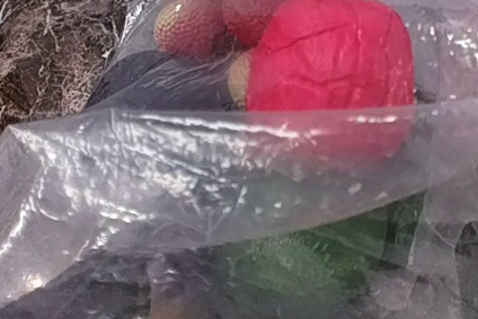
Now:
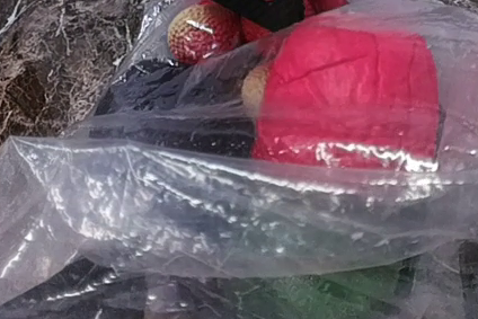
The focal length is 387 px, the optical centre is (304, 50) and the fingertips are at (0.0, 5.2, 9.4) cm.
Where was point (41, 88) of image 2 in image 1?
[33, 83]
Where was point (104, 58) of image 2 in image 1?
[93, 51]
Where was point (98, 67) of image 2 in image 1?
[88, 60]
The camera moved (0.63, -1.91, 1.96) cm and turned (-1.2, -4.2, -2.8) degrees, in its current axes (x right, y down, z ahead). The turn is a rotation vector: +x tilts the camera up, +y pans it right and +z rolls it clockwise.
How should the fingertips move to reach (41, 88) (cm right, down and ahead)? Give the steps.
Match in image 1: (33, 83)
Lens distortion: too large to triangulate
Depth: about 25.3 cm
Right of the camera: about -20.5 cm
Down from the camera: about 3.0 cm
From the fingertips = (right, down, depth) - fingertips = (-20.5, 3.0, 25.3) - (0.0, 5.2, 9.4) = (-20.5, -2.2, 15.9) cm
Between the fingers? no
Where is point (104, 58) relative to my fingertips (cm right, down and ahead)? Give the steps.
Match in image 1: (93, 51)
Lens distortion: too large to triangulate
Depth: about 27.9 cm
Right of the camera: about -15.9 cm
Down from the camera: about 0.6 cm
From the fingertips = (right, down, depth) - fingertips = (-15.9, 0.6, 27.9) - (0.0, 5.2, 9.4) = (-15.9, -4.6, 18.5) cm
Between the fingers? no
